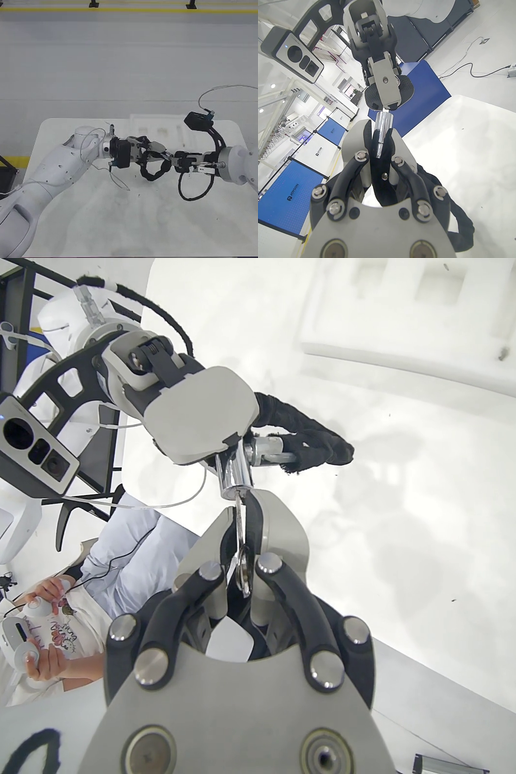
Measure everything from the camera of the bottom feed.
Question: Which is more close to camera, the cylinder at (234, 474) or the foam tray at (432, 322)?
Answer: cylinder

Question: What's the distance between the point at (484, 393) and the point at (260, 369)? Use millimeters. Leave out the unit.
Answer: 337

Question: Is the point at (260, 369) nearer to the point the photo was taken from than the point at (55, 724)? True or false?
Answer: false

